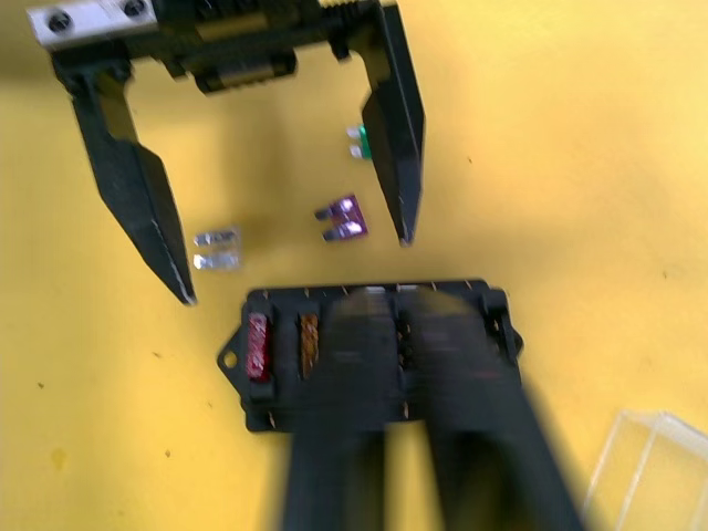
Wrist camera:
Compute the norm of the vector from the spot at [402, 136] to the spot at [179, 374]. (Unit: inches) Leave out the unit.
4.7
Check the photo: how much farther is the spot at [179, 374] than the spot at [402, 136] in inches? Leave out the unit.
1.1
Figure out whether the spot at [459, 284] or the spot at [510, 93] is nearer the camera.
spot at [459, 284]
Need depth of the spot at [90, 450] from the camera. (Unit: inches) Leave out the unit.
6.1
Based on this photo, what's the distance between the spot at [459, 284] and the spot at [163, 238] in inches? Leave out the unit.
4.0
